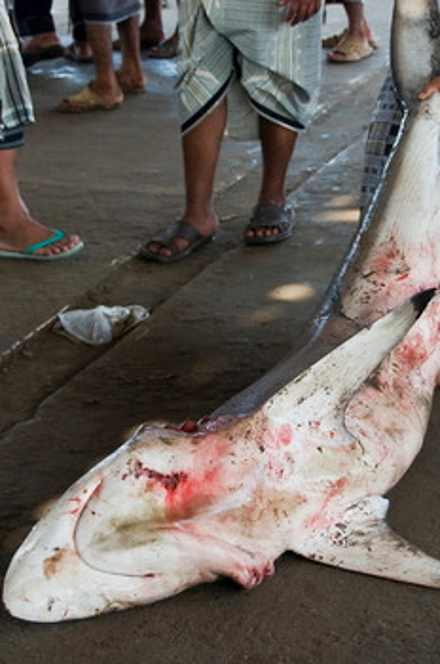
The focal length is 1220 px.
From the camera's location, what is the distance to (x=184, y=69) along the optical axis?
4.56 meters

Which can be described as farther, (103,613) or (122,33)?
(122,33)

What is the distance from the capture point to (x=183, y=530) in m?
2.61

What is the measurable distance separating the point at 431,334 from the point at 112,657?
1241 mm

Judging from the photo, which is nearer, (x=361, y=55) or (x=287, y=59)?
(x=287, y=59)

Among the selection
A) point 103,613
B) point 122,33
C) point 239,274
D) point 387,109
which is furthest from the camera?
point 122,33

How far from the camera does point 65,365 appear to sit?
3867 millimetres

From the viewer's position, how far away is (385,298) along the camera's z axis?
3219 millimetres

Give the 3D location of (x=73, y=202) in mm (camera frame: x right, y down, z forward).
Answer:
(-607, -539, 5118)

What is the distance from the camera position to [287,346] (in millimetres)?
3835

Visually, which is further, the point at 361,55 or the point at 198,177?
the point at 361,55

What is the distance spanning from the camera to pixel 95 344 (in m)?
3.97

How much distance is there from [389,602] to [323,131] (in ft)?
12.4

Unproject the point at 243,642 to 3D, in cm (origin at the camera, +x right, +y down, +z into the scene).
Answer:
(5, 64, 254)

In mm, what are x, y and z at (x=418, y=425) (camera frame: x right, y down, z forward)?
(502, 238, 3073)

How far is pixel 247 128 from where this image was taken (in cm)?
466

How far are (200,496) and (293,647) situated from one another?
14.9 inches

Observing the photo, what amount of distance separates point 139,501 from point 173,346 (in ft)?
4.45

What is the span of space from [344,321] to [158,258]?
4.91 ft

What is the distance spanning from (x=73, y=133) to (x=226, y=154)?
0.81 meters

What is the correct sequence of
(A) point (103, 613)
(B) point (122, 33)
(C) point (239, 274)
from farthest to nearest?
(B) point (122, 33), (C) point (239, 274), (A) point (103, 613)

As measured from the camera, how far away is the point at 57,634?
101 inches

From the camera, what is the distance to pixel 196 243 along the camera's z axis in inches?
183
